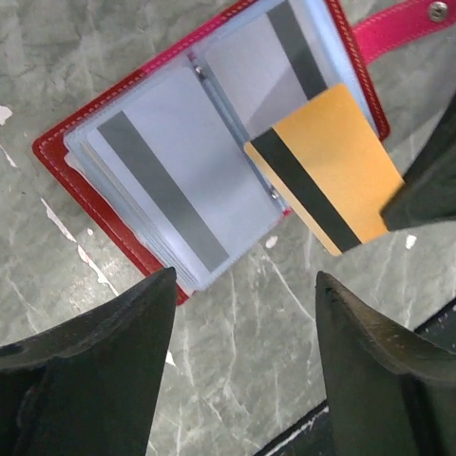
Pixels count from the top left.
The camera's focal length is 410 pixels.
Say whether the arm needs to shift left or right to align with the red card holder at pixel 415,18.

right

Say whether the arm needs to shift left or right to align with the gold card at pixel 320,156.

right

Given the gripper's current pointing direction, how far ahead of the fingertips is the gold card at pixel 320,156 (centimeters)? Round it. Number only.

6

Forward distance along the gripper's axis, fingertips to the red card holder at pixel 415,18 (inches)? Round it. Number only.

5

